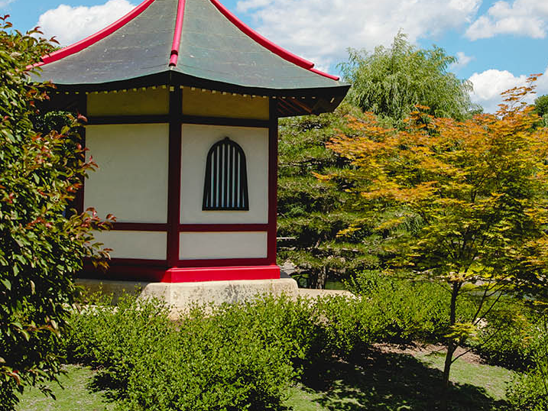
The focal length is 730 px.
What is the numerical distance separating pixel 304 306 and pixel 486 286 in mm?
2894

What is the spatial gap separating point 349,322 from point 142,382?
3.61m

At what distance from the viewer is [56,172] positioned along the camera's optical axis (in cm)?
610

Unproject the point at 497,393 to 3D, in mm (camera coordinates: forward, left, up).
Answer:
(10363, -3275, -2762)

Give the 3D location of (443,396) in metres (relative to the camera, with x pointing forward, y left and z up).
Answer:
(9.76, -2.33, -2.61)

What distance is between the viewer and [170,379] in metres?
7.88

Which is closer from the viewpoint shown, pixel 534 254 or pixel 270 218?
pixel 534 254

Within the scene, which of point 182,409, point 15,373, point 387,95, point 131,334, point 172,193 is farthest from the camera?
point 387,95

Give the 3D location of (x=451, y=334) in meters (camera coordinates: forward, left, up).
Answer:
(8.85, -2.21, -1.60)

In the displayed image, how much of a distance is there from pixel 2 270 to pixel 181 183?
7100 millimetres

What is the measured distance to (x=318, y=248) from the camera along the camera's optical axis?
17.7 m

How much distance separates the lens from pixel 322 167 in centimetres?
1781

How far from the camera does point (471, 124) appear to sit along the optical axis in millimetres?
8548

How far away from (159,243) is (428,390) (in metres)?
5.30

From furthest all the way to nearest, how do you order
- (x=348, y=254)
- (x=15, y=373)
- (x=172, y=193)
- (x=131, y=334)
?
(x=348, y=254)
(x=172, y=193)
(x=131, y=334)
(x=15, y=373)

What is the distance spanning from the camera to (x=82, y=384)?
9719mm

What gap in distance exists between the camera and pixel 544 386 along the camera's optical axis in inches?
354

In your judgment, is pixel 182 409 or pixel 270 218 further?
pixel 270 218

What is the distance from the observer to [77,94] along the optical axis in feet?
43.3

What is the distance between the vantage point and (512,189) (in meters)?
8.59

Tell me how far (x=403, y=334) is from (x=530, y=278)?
3.16m

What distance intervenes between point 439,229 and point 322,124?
9.87m

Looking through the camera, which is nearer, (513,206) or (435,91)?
(513,206)
